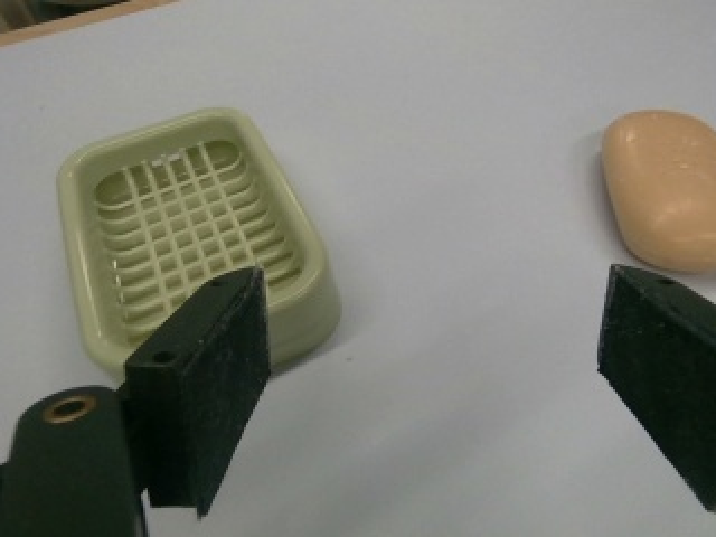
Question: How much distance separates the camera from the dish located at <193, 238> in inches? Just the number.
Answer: 7.9

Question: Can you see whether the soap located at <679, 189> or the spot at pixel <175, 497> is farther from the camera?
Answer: soap located at <679, 189>

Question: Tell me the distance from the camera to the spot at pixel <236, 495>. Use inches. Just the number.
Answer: 6.2

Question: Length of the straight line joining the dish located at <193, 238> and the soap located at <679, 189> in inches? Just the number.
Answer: 7.9

